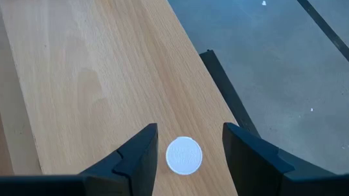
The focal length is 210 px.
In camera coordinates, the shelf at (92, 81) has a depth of 0.230 m.
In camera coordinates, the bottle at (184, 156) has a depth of 0.148 m.
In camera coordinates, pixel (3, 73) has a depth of 0.384 m.
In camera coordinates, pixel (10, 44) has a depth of 0.241 m.
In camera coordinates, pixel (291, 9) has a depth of 1.506 m.
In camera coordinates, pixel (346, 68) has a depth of 1.378 m.
